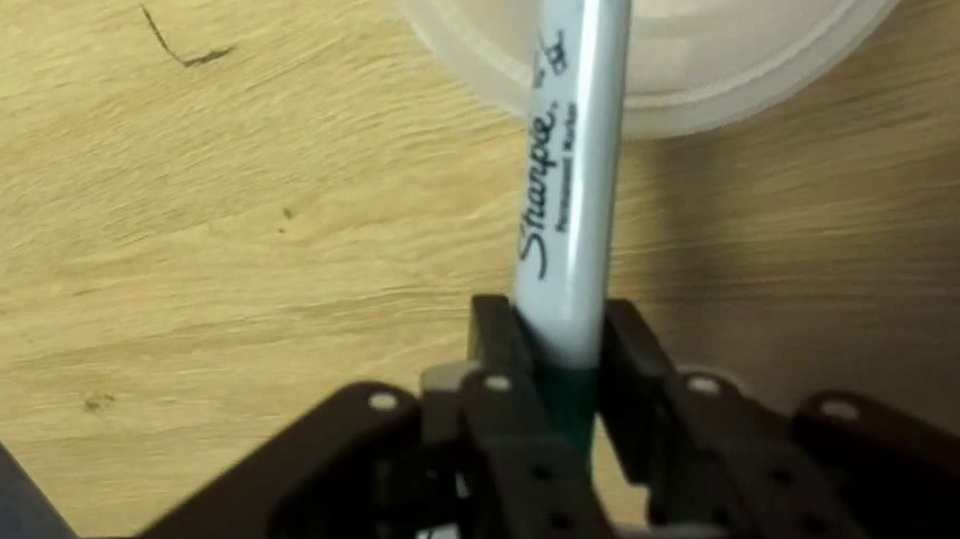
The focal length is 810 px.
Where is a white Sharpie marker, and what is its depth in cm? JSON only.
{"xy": [582, 132], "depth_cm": 14.3}
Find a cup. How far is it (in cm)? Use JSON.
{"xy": [738, 83], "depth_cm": 18.5}
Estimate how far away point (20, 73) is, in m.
0.355
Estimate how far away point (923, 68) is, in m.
0.235
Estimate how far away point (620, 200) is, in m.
0.291
